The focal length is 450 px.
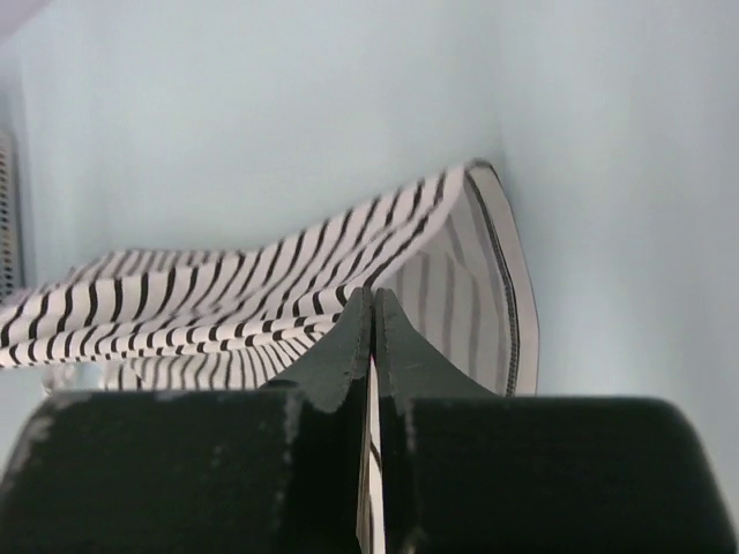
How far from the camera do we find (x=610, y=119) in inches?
11.04

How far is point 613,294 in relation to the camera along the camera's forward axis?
27.0cm

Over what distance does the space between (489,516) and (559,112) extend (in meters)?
0.313

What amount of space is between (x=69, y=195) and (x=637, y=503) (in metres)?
0.688

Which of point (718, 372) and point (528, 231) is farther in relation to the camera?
point (528, 231)

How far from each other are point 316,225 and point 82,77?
1.484 feet

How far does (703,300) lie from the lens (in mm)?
247

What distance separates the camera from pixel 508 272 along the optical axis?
0.284m

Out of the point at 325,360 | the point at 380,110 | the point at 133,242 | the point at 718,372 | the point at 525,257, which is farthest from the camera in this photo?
the point at 133,242

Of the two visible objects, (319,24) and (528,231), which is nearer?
(528,231)

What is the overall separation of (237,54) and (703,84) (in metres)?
0.394

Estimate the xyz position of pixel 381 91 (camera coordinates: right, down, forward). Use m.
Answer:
(0.005, -0.152, 0.363)

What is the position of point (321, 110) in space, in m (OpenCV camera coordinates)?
(-0.046, -0.148, 0.391)

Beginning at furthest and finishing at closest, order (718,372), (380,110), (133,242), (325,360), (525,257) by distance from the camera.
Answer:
(133,242) → (380,110) → (525,257) → (718,372) → (325,360)

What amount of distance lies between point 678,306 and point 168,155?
48.0cm

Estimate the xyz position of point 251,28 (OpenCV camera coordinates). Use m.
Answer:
(-0.122, -0.249, 0.442)

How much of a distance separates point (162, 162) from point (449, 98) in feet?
1.063

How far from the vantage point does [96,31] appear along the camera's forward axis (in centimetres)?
54.6

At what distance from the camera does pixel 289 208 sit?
1.300 feet

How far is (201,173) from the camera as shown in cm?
45.4

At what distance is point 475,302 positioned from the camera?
27.6 centimetres

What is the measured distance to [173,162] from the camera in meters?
0.476

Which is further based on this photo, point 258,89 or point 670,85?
point 258,89
